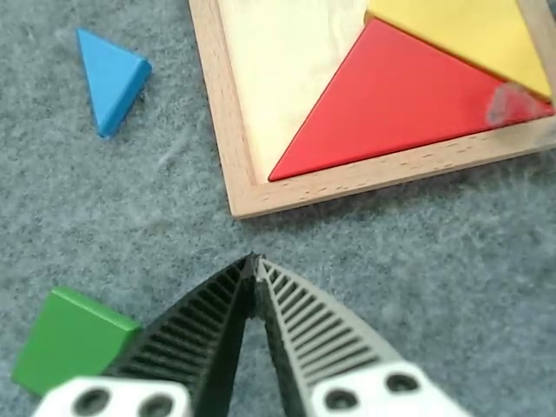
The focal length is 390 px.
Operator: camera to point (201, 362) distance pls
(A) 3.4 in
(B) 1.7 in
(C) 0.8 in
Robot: A
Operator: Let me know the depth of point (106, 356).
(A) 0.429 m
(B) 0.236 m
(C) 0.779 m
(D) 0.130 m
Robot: D
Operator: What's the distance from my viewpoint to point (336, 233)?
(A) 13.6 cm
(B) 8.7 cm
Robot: A
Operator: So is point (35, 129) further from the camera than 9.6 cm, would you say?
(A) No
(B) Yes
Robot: B
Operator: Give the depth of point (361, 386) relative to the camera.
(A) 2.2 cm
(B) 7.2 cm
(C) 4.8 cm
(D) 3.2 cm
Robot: B
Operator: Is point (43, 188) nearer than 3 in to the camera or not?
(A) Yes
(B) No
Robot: B
